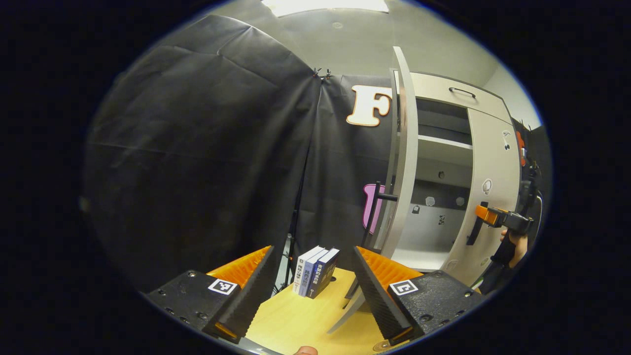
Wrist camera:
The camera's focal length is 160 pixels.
From the viewpoint of this photo, the spot at 365,259 is 0.116 m away.
As far as I can tell, the spot at 299,286 is 0.576 m from the camera.
In this photo, of the spot at 258,195 and the spot at 232,178, the more distant one is the spot at 258,195.
From the spot at 232,178 to the spot at 365,259 it is 0.445 m.
Between the spot at 234,130 and the spot at 206,124, the one more in the foreground is the spot at 206,124.
